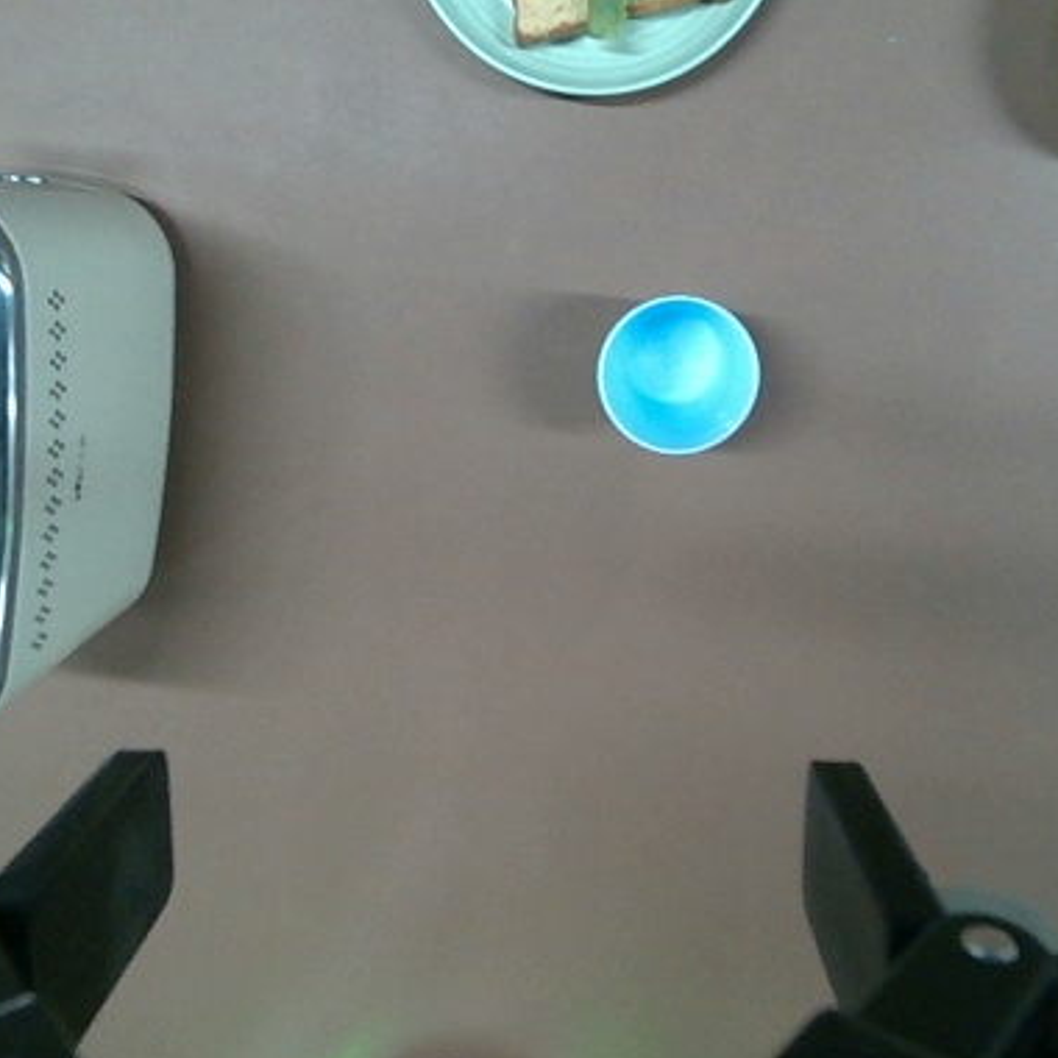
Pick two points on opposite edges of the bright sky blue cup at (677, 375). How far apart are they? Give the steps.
Real size: about 8.5 cm
Endpoints: (677, 296), (677, 452)
Size in the image = 452 - 296 = 156 px
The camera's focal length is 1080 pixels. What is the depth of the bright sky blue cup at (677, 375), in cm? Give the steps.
Distance from the camera = focal length * real size / size in the image = 1080 * 8.5 / 156 = 58.8 cm
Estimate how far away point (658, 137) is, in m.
0.583
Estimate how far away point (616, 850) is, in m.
0.654
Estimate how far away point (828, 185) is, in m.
0.582
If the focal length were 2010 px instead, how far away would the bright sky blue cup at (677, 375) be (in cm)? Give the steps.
Distance from the camera = focal length * real size / size in the image = 2010 * 8.5 / 156 = 109.5 cm
